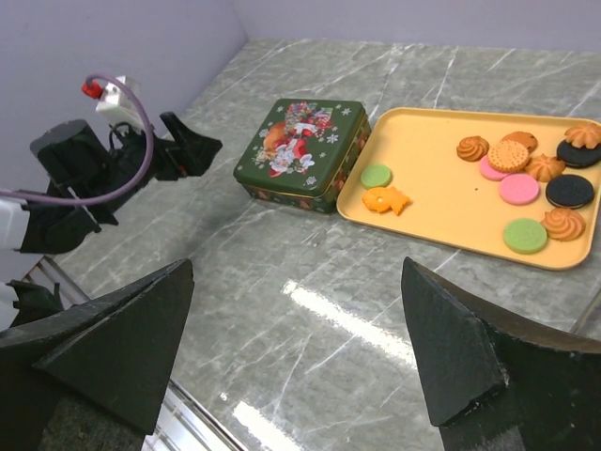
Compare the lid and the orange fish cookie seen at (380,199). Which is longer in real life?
lid
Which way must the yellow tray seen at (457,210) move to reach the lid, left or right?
left
